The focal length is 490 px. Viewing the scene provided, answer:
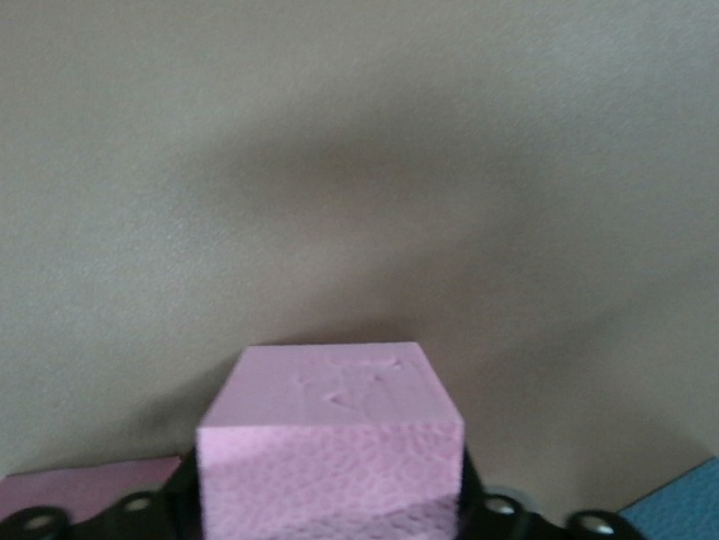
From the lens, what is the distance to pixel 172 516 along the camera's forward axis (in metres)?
0.113

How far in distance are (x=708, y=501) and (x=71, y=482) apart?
0.222 meters

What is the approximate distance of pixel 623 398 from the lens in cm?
18.0

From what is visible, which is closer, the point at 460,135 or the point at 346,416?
the point at 346,416

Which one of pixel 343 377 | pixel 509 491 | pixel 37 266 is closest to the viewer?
pixel 343 377

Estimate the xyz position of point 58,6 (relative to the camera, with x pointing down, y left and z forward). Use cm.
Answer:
(-8.0, 9.2, 15.2)

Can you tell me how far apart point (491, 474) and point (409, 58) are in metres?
0.151

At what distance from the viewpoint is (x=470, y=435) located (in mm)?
179

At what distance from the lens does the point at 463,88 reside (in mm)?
162

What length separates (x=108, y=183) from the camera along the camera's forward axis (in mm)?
160

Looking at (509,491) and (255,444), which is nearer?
(255,444)

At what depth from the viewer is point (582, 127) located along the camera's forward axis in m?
0.166

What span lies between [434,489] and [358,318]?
69mm

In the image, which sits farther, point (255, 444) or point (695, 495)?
point (695, 495)

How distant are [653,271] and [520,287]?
1.93 inches

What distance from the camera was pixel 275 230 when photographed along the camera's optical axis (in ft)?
0.541

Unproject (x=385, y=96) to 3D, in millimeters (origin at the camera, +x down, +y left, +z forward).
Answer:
(-56, -8, 161)

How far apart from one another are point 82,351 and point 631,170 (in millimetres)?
199

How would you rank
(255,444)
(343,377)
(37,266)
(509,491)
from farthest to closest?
(509,491), (37,266), (343,377), (255,444)

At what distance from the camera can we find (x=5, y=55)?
0.153 meters

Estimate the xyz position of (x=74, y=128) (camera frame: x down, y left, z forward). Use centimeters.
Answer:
(-4.5, 9.1, 15.7)

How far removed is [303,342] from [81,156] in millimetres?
94

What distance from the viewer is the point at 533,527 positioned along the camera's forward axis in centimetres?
10.7
